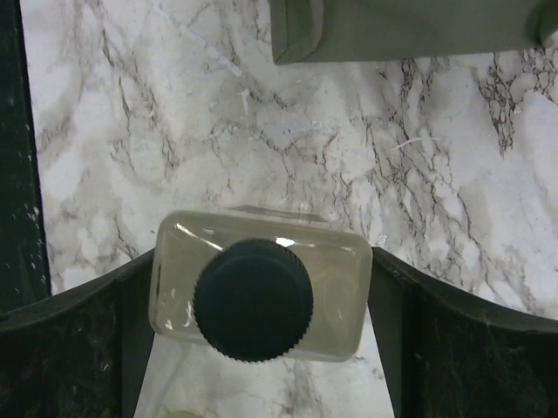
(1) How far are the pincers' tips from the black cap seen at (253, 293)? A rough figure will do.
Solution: 2 in
